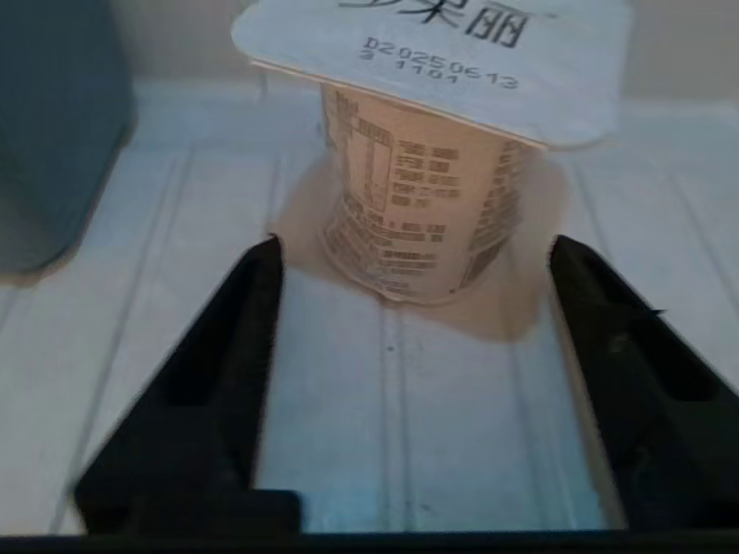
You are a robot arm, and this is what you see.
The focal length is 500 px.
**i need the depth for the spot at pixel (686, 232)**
Roughly 15.2 cm.

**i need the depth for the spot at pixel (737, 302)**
Roughly 13.8 cm.

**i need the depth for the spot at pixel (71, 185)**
Roughly 14.2 cm.

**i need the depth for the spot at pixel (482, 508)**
Roughly 10.7 cm.

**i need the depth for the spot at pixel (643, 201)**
Roughly 15.8 cm.

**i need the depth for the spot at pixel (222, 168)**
Roughly 16.4 cm.

